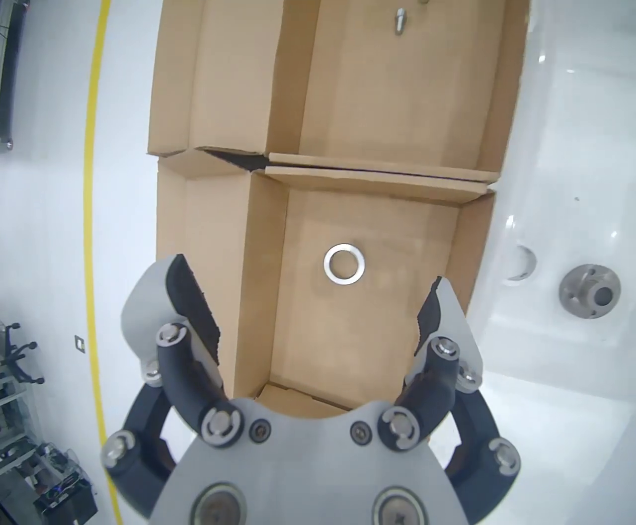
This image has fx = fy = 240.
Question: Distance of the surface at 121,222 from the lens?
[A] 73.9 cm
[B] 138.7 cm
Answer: [B]

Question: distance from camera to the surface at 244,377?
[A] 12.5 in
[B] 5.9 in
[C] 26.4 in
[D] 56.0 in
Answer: [A]

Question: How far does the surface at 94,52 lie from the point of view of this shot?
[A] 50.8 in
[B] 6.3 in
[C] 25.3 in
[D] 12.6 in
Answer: [A]

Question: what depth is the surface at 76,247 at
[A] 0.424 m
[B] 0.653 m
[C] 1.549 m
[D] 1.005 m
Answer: [C]

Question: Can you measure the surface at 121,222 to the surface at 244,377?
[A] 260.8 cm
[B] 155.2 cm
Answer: [B]

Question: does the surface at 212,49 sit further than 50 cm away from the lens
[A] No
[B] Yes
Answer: [A]

